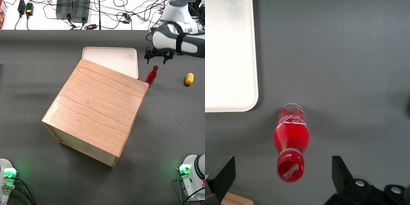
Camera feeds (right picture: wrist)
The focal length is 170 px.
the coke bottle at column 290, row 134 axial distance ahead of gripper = 2 inches
